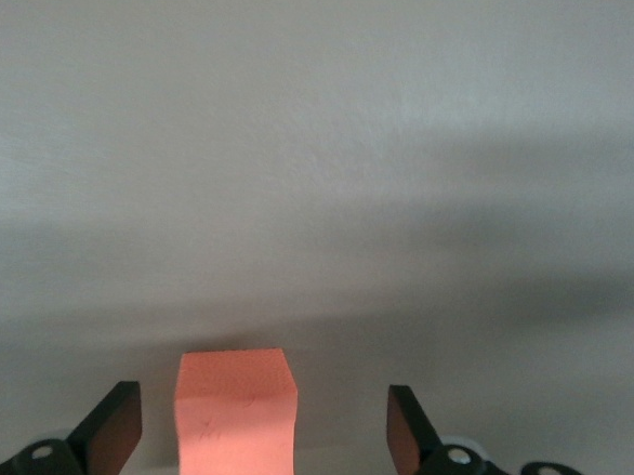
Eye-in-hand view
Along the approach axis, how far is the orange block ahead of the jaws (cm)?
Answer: 2.9 cm
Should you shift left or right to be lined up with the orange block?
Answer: left
